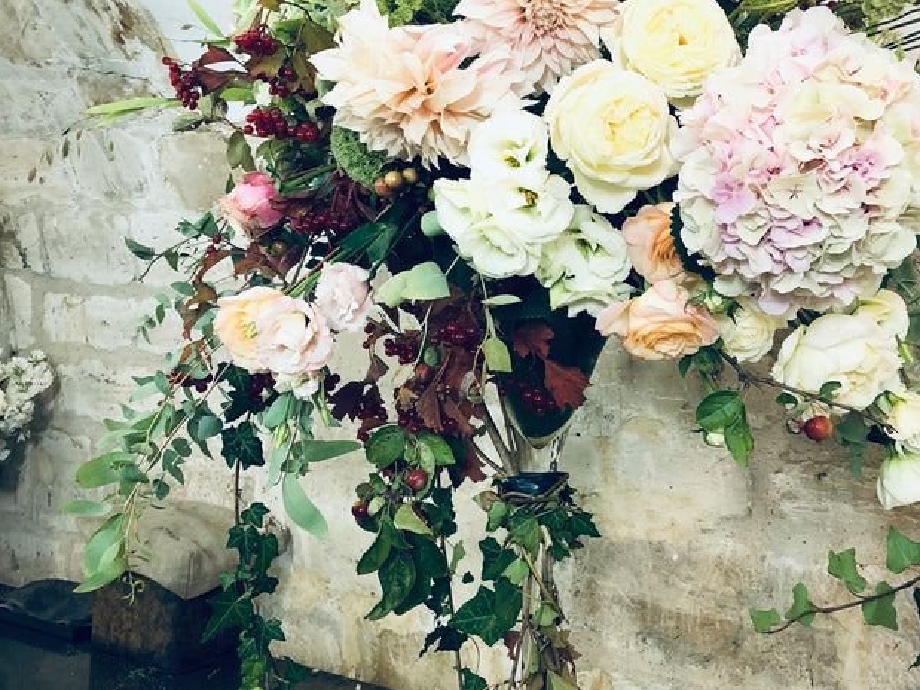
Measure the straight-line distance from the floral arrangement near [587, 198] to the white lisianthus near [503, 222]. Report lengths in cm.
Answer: 7.1
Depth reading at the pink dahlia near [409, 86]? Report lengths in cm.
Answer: 114.5
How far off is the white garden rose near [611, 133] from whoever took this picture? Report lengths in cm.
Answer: 111.5
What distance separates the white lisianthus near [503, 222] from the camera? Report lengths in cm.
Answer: 111.6
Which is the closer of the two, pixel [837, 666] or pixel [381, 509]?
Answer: pixel [381, 509]
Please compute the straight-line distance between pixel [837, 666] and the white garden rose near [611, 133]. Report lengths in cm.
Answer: 79.6
